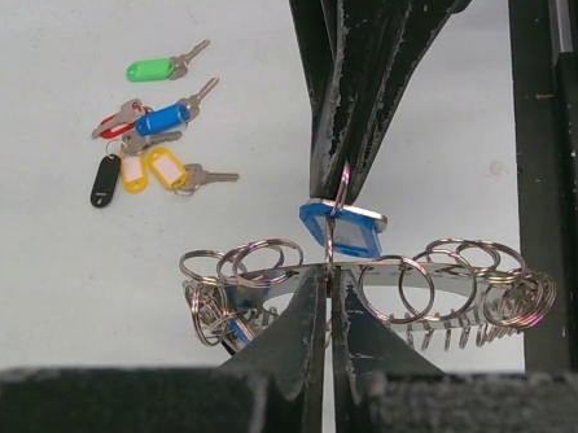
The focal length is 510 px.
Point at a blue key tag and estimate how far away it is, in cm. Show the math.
Position in the image: (341, 230)
Opposite edges: (300, 218), (379, 237)
Apparent size = √((379 − 300)² + (237 − 218)²) = 81 px
Actual size ≈ 2.4 cm
Depth = focal length × actual size ÷ apparent size = 510 × 2.4 ÷ 81 = 15.1 cm
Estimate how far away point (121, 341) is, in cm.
38.3
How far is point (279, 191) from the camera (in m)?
0.415
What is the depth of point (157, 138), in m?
0.445
